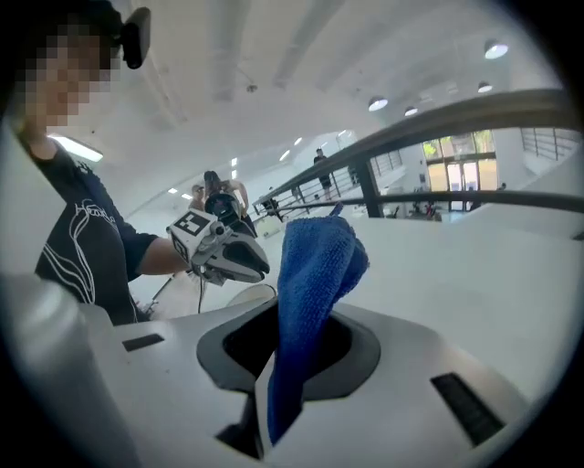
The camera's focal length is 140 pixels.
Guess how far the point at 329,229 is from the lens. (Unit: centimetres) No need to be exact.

9 centimetres

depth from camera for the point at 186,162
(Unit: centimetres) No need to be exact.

271 centimetres

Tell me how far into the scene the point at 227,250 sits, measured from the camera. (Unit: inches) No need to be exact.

10 inches

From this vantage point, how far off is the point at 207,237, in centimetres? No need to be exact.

24 centimetres

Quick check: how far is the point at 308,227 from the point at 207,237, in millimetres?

220 millimetres

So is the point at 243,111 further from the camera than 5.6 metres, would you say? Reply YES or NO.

NO

